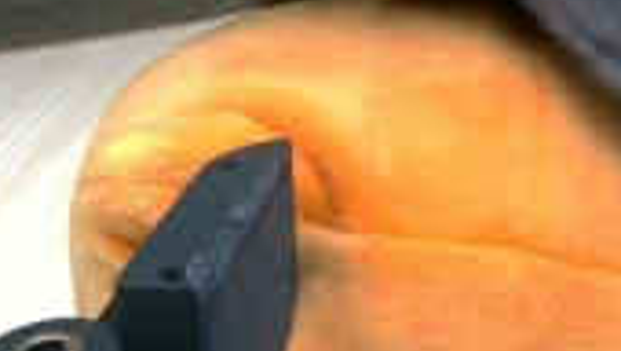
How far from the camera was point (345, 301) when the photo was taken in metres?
0.089

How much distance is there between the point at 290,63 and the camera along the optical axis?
9.7 cm

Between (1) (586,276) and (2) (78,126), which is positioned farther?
(2) (78,126)

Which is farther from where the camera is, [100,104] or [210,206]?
[100,104]

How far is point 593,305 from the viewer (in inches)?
3.33

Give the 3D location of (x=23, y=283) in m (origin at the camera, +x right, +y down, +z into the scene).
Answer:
(-0.079, 0.030, 0.237)

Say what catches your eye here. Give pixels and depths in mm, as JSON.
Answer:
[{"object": "orange plush", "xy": [447, 312], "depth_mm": 86}]

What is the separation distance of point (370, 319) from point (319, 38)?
0.035m

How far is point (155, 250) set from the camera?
7.3cm

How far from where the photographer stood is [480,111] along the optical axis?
0.090 meters

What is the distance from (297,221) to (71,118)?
8.34 inches

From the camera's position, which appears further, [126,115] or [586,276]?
[126,115]

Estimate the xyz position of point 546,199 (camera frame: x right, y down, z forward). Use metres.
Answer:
(0.027, 0.003, 0.087)

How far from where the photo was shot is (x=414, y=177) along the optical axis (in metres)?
0.089

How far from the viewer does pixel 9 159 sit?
27.6cm

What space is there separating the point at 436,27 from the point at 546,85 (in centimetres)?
1.5

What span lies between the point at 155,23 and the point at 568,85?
25.7 cm

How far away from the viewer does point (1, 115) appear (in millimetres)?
294
